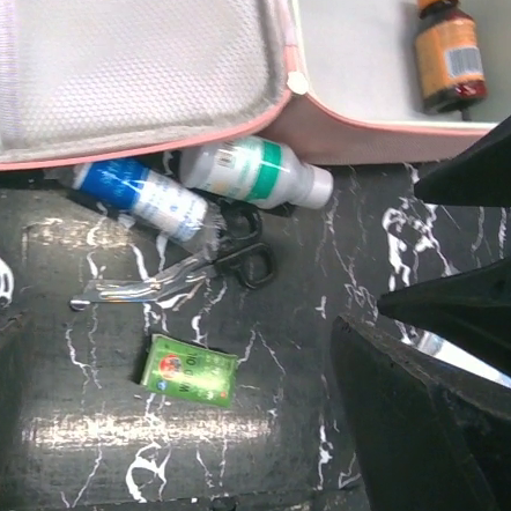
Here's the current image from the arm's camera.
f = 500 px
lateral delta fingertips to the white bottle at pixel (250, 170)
Right 4.1 centimeters
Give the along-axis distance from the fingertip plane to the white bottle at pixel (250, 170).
Around 16.5 centimeters
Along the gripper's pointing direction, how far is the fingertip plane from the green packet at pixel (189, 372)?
Around 6.6 centimeters
